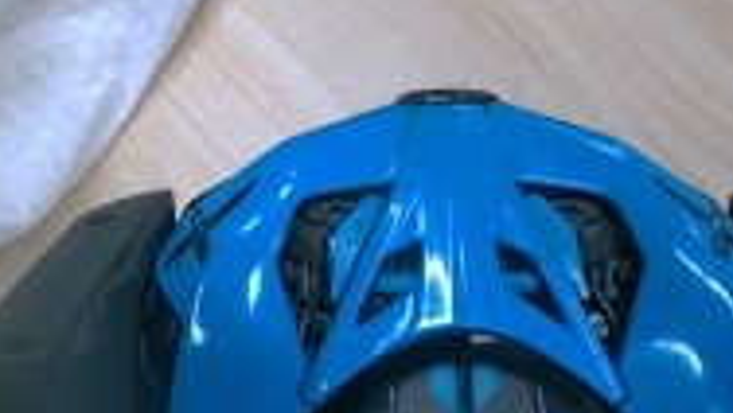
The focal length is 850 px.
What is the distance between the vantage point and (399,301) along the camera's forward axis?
2.81 inches

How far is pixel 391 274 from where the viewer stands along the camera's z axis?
2.86 inches

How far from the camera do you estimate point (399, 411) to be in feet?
0.225

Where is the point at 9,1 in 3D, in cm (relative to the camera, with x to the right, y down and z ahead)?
(-5.9, -3.4, 14.0)

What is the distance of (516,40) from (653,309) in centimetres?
7.5

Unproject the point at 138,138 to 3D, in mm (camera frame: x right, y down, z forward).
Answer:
(-36, -11, 134)

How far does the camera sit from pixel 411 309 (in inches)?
2.79

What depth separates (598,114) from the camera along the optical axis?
0.435ft

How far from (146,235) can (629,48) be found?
89mm

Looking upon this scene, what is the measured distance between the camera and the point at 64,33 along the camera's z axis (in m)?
0.140

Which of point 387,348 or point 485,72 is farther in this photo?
point 485,72

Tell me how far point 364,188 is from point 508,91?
0.063m

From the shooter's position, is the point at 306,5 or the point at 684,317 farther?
the point at 306,5

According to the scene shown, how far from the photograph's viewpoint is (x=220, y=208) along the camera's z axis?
7.9cm

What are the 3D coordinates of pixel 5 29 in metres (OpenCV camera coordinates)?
(-0.059, -0.029, 0.139)

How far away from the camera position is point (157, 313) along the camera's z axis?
7.8 cm

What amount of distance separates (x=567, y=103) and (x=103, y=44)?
0.076m

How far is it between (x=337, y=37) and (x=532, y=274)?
7.8 cm

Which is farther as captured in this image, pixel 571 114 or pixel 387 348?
pixel 571 114

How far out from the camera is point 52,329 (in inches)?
2.63
